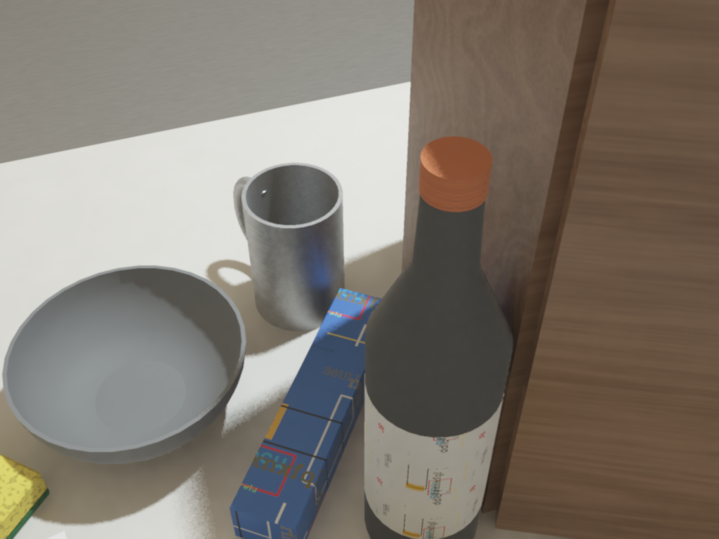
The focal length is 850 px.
> Depth to the mug at <293, 253>, please. Give it in centimetres.
The distance from the camera to the mug at <293, 253> is 62.1 centimeters.
> Of pixel <389, 224> and the bottle at <436, 362>, which lies nearer to the camera?
Weighing pixel <389, 224> against the bottle at <436, 362> for camera distance, the nearer is the bottle at <436, 362>.
> is the bowl at <126, 363> further away than 36 centimeters from cam
yes
> Quick check: how far is the bottle at <436, 362> from the bowl at <126, 363> (centimetres)?
The estimated distance from the bowl at <126, 363> to the bottle at <436, 362> is 33.3 centimeters.
> Between the box at <308, 429> and the mug at <293, 253>, how far is it (centimetres)?
The real-world distance between the mug at <293, 253> and the box at <308, 429> is approximately 13.0 centimeters.
> Which is farther away in this picture, the box at <308, 429> or pixel <507, 181>?
Between the box at <308, 429> and pixel <507, 181>, the object deeper in the scene is the box at <308, 429>.
